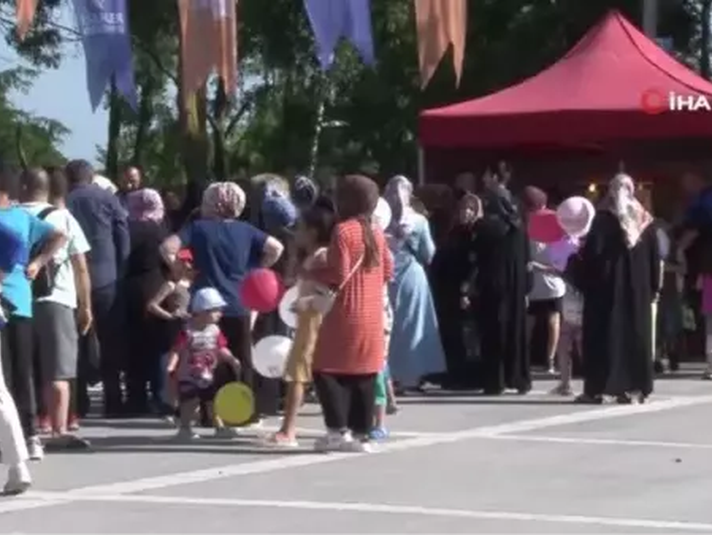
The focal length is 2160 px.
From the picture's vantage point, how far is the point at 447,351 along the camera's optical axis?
59.3 ft

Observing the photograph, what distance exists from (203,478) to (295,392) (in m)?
1.55

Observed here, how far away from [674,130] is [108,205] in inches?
272

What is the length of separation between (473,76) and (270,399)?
19.7 m

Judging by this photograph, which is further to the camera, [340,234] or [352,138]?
[352,138]

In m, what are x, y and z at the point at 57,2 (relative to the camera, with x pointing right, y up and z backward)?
(-4.37, 3.88, -31.59)

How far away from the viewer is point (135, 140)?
163 feet

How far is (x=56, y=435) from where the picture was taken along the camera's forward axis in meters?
13.5

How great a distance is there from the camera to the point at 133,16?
33172mm

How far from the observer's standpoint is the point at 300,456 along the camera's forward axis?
13.1 meters

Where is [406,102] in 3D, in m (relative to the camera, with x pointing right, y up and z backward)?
(0.96, 3.14, -41.04)

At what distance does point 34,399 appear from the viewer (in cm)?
1272

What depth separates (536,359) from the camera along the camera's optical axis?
20290 mm

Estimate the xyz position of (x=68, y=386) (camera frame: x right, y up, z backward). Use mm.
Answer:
(-1790, -742, -13453)

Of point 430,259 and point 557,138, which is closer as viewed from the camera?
point 430,259

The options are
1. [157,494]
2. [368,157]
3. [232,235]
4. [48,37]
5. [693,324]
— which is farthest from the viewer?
[368,157]

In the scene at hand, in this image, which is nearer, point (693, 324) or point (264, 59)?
point (693, 324)

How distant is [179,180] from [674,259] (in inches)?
1316

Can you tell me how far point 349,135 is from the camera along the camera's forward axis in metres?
44.6

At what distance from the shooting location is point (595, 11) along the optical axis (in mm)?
31783

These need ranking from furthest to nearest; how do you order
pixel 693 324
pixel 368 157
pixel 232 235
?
1. pixel 368 157
2. pixel 693 324
3. pixel 232 235

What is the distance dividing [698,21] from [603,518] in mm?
23911

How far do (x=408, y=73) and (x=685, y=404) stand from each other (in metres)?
23.9
